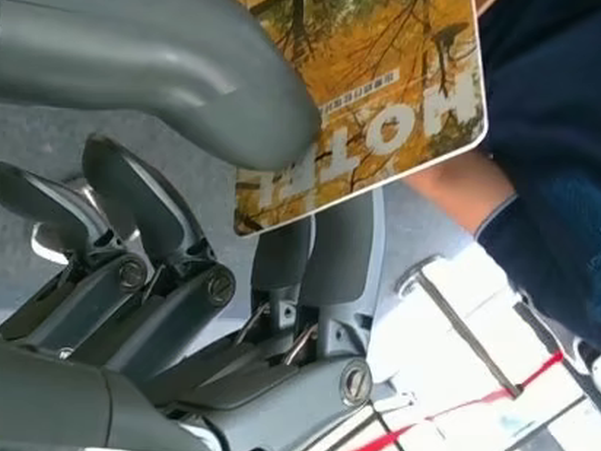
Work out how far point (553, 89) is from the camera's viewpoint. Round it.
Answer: 67cm
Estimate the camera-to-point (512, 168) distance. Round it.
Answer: 71cm
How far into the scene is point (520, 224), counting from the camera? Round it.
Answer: 71cm
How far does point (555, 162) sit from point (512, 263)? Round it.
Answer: 12cm
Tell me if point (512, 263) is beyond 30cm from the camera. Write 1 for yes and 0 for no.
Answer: 1
